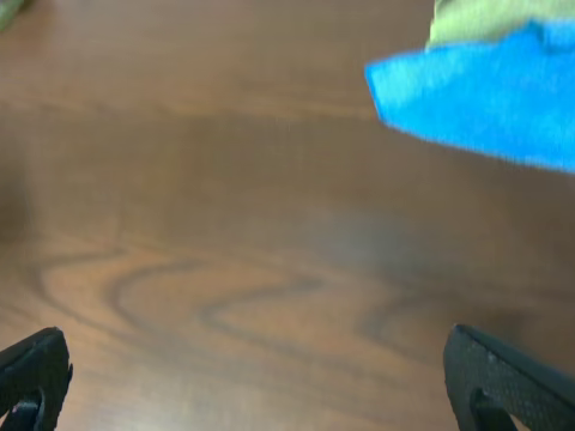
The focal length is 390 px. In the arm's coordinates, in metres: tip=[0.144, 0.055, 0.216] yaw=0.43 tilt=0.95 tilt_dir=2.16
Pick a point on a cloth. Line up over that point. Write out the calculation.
Cloth: at (521, 99)
Spot straight below the gripper: (314, 405)
Gap right in the picture ≈ 0.206 m
Gap up in the picture ≈ 0.249 m
Picture right, in the arm's axes = (cos(yaw), sin(yaw)) = (cos(0.43), sin(0.43)) = (0.909, 0.417)
Picture up, in the arm's axes = (-sin(yaw), cos(yaw)) = (-0.417, 0.909)
Move = gap right × picture right + gap up × picture up = 0.206 × (0.909, 0.417) + 0.249 × (-0.417, 0.909) = (0.083, 0.312) m
Target = tip + move = (0.144, 0.055) + (0.083, 0.312) = (0.227, 0.367) m
Length of the move = √(0.083² + 0.312²) = 0.323 m
Lined up already (within 0.02 m)? 0.323 ≥ 0.02, so no
